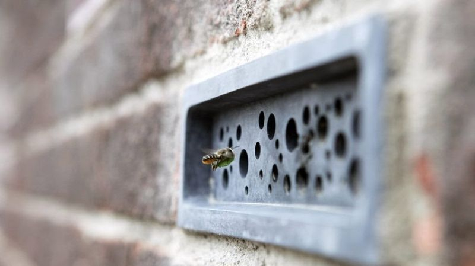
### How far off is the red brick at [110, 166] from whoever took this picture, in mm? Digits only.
716

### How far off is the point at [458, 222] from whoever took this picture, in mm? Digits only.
343

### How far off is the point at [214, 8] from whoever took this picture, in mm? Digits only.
521

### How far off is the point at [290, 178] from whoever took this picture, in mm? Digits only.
435

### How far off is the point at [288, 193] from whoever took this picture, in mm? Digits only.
437

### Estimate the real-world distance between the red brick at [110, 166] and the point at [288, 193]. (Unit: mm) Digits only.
307

